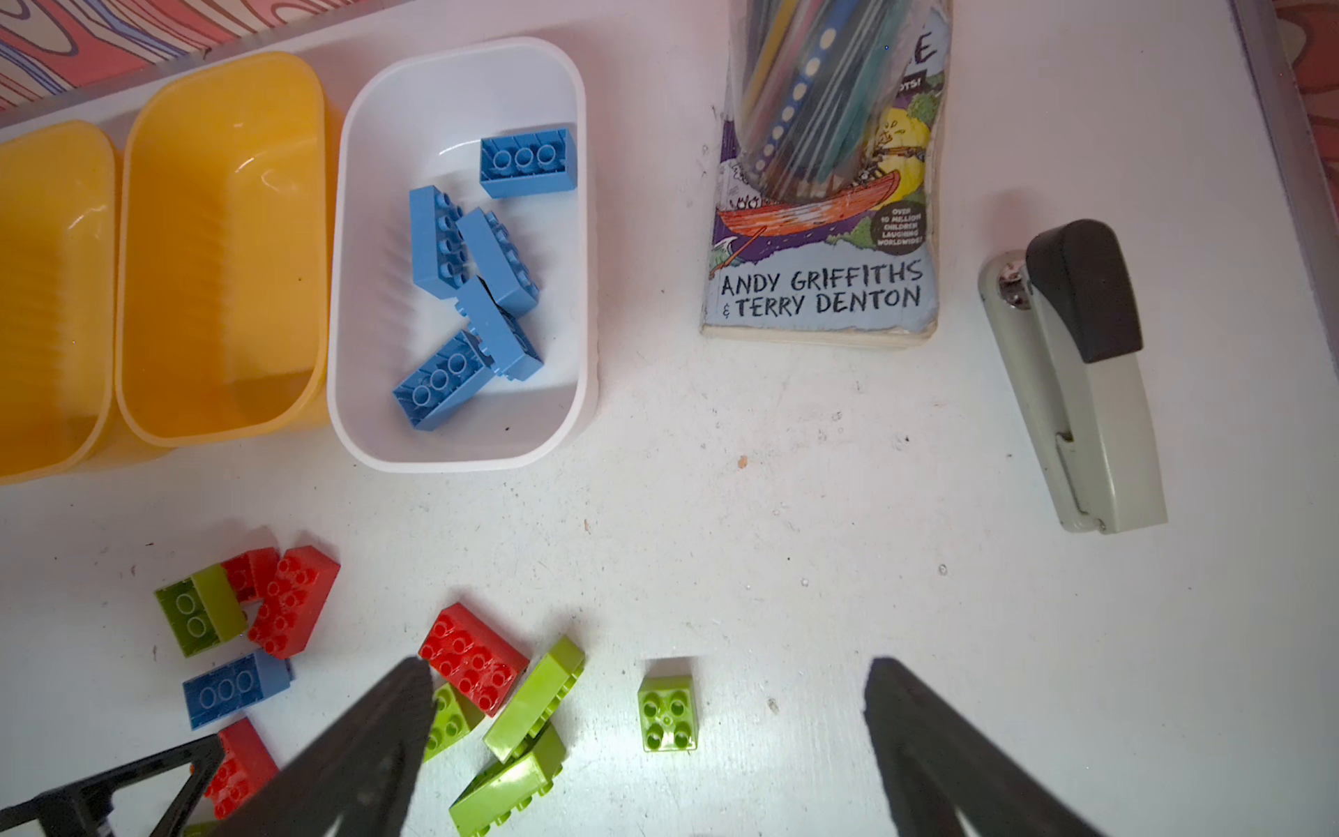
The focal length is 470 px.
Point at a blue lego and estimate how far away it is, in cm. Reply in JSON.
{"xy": [527, 164], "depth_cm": 31.9}
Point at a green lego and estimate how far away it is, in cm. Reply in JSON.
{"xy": [551, 681], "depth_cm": 27.5}
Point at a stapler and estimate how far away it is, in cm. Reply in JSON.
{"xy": [1057, 294], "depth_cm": 23.2}
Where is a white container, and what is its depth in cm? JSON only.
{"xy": [443, 100], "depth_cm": 32.1}
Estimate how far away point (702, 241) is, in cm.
31.9
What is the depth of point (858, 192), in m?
0.28
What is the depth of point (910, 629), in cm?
27.2
